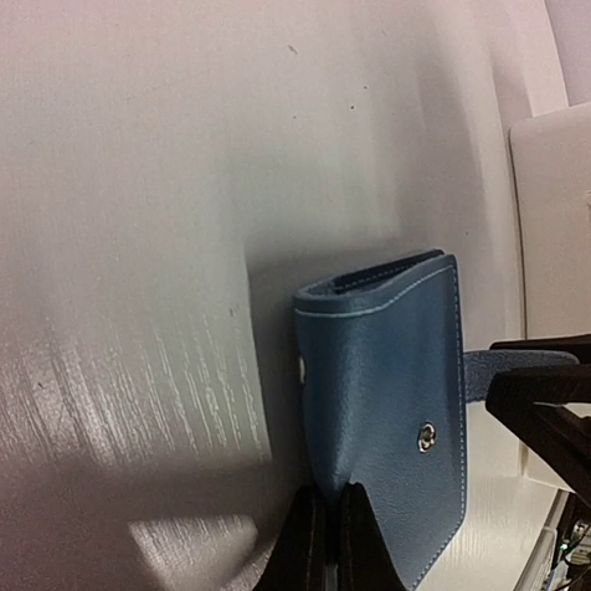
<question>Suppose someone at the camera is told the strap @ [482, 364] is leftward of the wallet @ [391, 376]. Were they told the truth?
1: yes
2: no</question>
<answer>2</answer>
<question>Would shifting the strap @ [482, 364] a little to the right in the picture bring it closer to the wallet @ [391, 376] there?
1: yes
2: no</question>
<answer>2</answer>
